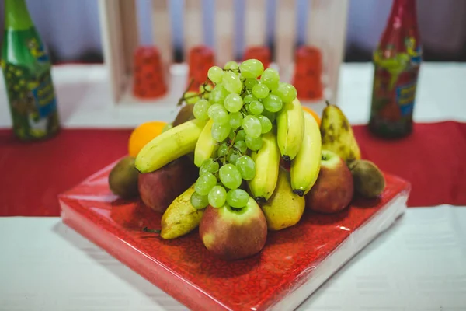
Query: What's the range from the camera to the fruit arrangement at x=244, y=162? Give it in centimeters.
Result: 92.7 cm
Query: If you stretched a string from the red apple at x=234, y=231 straight to the bunch of green grapes at x=236, y=127, how long would it be? Give it in centimeters.
Result: 12.0 cm
Query: Estimate how far from the lens the red plastic cup at x=308, y=72 is. Give it in centimeters.
Result: 146.9 cm
Query: What distance is the red apple at x=234, y=231 from the camera at? Give it in centimeters.
Result: 91.6 cm
Query: What's the distance from my viewpoint to the bunch of green grapes at x=236, y=127? Give it in centimeters.
Result: 94.2 cm
Query: Next, the distance between the red plastic cup at x=308, y=72 and the fruit arrangement at x=244, y=162. Give it in centimeters.
Result: 57.8 cm
Query: How far away from the viewer does the banana at x=307, y=158 sit? Give it in centimeters.
Result: 97.2 cm
